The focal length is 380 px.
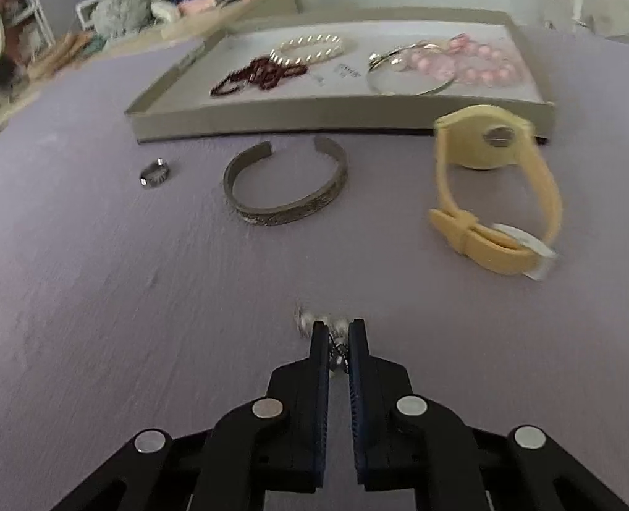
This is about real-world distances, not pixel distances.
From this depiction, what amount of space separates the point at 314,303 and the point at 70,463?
135mm

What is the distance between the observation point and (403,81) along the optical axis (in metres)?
0.253

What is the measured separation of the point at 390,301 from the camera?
149mm

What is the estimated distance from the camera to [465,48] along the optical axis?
266mm

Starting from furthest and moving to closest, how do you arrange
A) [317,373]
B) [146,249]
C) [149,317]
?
[146,249]
[149,317]
[317,373]

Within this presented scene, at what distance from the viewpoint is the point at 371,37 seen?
31.6 centimetres

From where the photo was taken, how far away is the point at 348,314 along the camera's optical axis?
149 millimetres

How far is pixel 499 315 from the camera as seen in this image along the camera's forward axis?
0.443 ft

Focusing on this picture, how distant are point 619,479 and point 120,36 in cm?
94.3

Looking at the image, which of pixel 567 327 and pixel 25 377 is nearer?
pixel 567 327

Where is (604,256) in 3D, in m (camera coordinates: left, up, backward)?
(-0.132, -0.002, -0.138)

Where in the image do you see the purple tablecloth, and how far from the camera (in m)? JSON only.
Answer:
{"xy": [92, 305], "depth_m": 0.178}

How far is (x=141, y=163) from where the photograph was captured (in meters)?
0.253

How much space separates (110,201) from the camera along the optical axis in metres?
0.233

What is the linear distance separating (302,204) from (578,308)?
134mm

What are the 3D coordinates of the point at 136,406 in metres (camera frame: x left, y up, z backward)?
(0.075, -0.063, -0.139)

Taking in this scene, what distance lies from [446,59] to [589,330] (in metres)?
0.227

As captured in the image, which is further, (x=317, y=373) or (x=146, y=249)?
(x=146, y=249)
